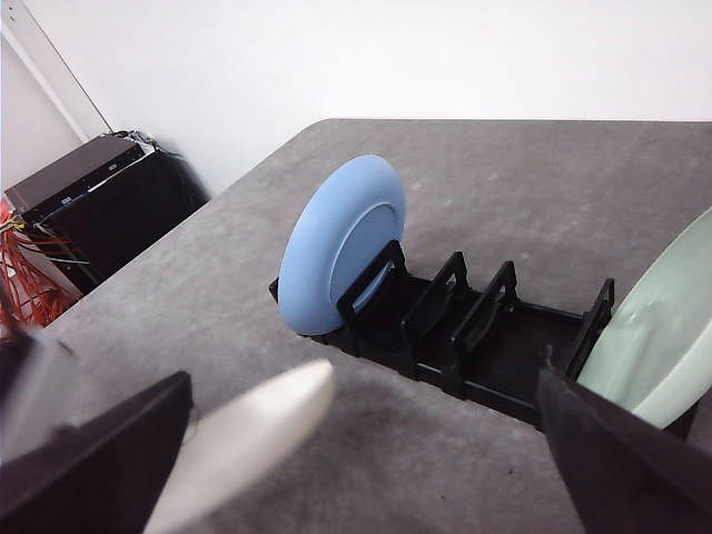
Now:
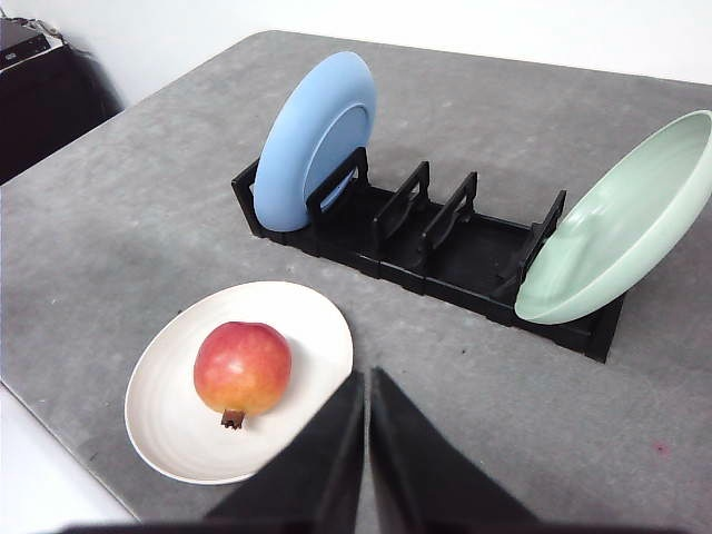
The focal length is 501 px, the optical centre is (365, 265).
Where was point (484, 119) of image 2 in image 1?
[533, 189]
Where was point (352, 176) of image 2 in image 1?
[389, 268]
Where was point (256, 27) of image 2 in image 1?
[315, 117]
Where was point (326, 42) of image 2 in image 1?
[376, 125]
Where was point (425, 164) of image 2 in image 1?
[458, 254]
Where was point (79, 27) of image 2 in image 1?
[169, 132]
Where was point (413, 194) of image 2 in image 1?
[450, 284]
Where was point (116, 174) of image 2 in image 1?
[182, 277]
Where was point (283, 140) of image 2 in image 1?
[299, 254]
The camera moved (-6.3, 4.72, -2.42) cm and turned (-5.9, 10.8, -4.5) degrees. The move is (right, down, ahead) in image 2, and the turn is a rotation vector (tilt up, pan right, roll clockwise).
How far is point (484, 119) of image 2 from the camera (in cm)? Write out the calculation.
Match in image 1: (533, 189)
Lens distortion: small
With the camera's turn undone = (533, 189) rotated by (5.9, -10.8, 4.5) degrees = (442, 149)
Shift in x = 442 − 484 = -42 px
Pixels from centre = 442 − 365 = 77 px
Depth = (focal length × move right − pixels from centre × move ahead) / shift = (501 × (-6.3) − 77 × (-2.42)) / (-42) = (-3156.3 − (-186.34)) / (-42) = -2969.96 / (-42) = 70.7 cm
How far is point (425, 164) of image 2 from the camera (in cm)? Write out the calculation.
Match in image 1: (458, 254)
Lens distortion: small
With the camera's turn undone = (458, 254) rotated by (5.9, -10.8, 4.5) degrees = (365, 206)
Shift in x = 365 − 425 = -60 px
Pixels from centre = 365 − 365 = 0 px
Depth = (focal length × move right − pixels from centre × move ahead) / shift = (501 × (-6.3) − 0 × (-2.42)) / (-60) = (-3156.3 − 0) / (-60) = -3156.3 / (-60) = 52.6 cm
